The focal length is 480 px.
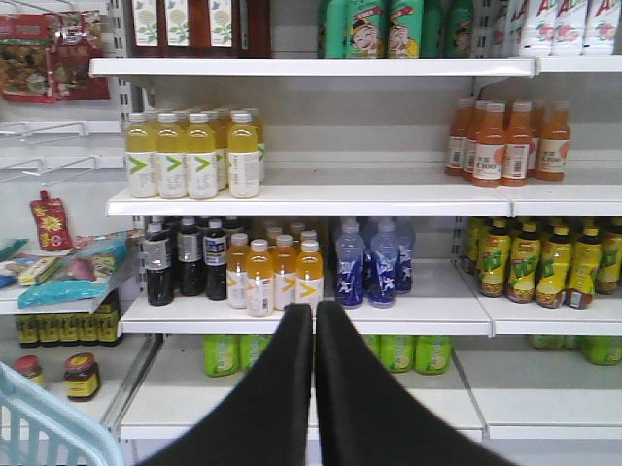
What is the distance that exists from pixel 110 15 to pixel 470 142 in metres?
0.968

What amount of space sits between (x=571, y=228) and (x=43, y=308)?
128.1 centimetres

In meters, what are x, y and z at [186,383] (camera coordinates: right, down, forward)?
(-0.333, 0.453, 1.316)

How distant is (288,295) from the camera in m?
1.153

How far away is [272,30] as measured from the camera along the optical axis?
124.3cm

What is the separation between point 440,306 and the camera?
1207mm

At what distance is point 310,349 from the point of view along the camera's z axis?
9.6cm

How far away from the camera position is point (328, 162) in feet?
4.397

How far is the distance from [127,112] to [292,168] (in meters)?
0.467

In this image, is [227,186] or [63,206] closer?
[227,186]

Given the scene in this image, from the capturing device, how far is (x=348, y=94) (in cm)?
128.2

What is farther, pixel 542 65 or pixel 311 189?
pixel 311 189

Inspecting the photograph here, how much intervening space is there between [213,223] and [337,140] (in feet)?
1.349

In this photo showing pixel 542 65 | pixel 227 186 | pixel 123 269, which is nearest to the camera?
pixel 542 65

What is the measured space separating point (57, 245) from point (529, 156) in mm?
1301

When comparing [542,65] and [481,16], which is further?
[481,16]

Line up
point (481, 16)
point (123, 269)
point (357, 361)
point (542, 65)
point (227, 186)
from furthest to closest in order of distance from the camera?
1. point (123, 269)
2. point (481, 16)
3. point (227, 186)
4. point (542, 65)
5. point (357, 361)

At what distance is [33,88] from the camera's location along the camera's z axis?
128.0 cm

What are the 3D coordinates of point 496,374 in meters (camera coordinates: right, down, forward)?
(0.522, 0.437, 1.349)

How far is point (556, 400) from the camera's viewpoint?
4.104 feet

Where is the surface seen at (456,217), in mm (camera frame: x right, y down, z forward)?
(426, 1, 1391)

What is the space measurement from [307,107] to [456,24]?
16.46 inches

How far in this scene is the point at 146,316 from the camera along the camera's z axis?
1.172 meters
